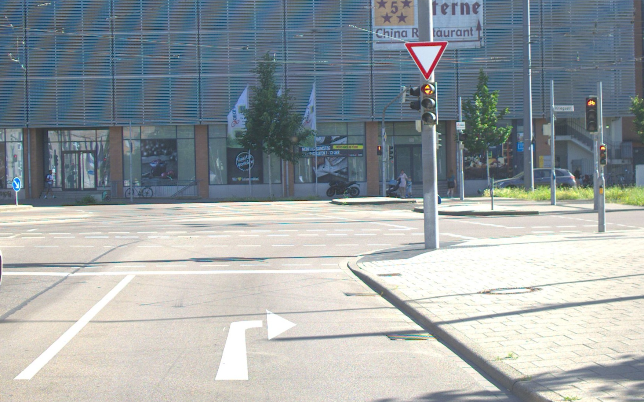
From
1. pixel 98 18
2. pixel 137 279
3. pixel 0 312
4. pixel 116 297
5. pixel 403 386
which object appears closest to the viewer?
pixel 403 386

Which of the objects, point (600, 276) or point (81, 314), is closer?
point (81, 314)

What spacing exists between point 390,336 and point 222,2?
67.5 metres

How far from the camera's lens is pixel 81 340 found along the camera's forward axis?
12.0 m

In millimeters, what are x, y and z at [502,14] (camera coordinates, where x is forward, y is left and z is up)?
(78507, -11270, 11580)

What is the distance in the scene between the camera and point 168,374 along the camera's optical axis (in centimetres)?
1003

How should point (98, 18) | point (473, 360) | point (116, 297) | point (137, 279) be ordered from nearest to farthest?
point (473, 360) < point (116, 297) < point (137, 279) < point (98, 18)

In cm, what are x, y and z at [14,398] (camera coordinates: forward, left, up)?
(887, 217, -139)

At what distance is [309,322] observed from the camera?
1357 centimetres

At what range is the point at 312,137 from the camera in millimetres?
70701

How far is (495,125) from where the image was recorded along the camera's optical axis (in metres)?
69.8

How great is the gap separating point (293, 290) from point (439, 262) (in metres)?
4.66

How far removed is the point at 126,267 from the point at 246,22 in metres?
58.5

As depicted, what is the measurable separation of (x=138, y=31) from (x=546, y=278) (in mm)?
63905

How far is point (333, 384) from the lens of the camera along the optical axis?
9597 millimetres

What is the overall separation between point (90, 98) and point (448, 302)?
216 feet

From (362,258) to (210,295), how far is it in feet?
24.6

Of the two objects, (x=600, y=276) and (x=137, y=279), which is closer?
(x=600, y=276)

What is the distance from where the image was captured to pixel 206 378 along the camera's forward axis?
9.87 metres

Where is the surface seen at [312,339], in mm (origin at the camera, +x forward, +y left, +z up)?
(12111, 92, -1325)

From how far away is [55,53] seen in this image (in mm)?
77984

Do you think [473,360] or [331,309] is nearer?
[473,360]

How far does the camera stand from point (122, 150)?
78.7 metres
